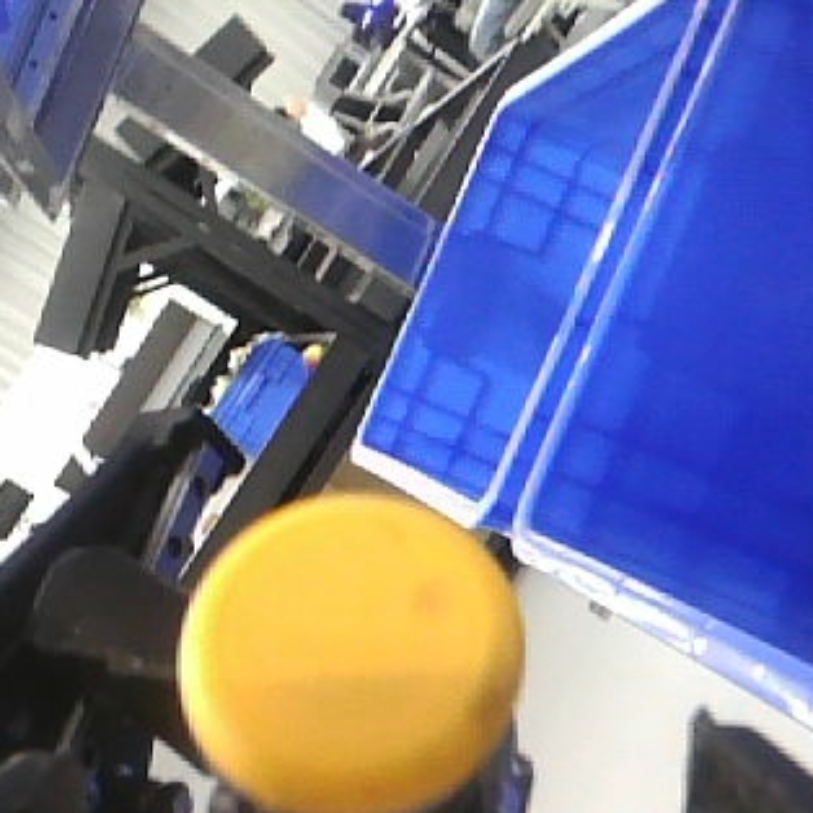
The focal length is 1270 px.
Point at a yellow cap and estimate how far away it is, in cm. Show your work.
Pixel: (350, 640)
Opposite edges: (179, 662), (521, 662)
Apparent size = 521 − 179 = 342 px
True size ≈ 3.7 cm
Depth = focal length × true size / apparent size = 1270 × 3.7 / 342 = 13.7 cm
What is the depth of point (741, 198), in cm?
59.7
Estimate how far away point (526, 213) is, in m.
1.04
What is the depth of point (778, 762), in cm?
10.4
